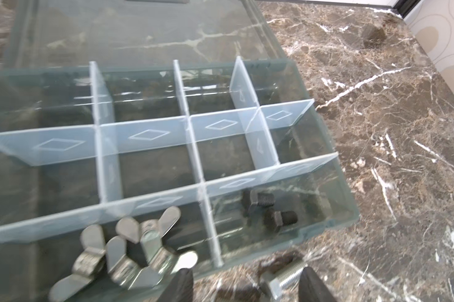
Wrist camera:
Is the black screw at (277, 218) on the left or right of the gripper as seen in the photo?
Answer: right
How far ahead, along the approach direction, is the black screw at (277, 218) from the gripper fingers? (Unit: metres)
Answer: 0.103
